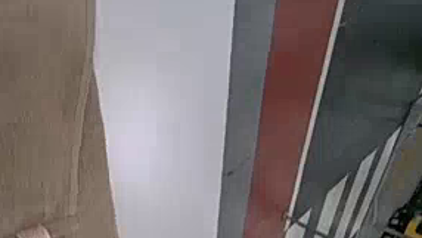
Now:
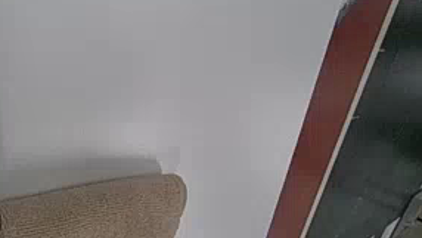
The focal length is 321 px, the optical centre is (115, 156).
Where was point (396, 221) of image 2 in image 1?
[398, 130]
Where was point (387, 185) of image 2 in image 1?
[384, 94]
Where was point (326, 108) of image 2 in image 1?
[310, 18]
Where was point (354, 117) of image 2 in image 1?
[341, 24]
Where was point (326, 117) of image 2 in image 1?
[311, 27]
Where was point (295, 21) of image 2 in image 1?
out of view
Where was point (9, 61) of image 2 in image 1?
out of view
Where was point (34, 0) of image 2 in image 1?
out of view
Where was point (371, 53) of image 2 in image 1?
out of view
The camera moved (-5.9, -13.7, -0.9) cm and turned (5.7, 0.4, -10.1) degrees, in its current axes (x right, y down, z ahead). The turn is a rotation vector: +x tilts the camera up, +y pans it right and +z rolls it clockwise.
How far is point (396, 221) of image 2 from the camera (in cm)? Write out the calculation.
In image 1: (398, 130)
Lens distortion: too large to triangulate
Estimated depth ≈ 477.9 cm
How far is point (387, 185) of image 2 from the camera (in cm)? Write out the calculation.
In image 1: (384, 94)
Lens distortion: too large to triangulate
Estimated depth ≈ 376.7 cm
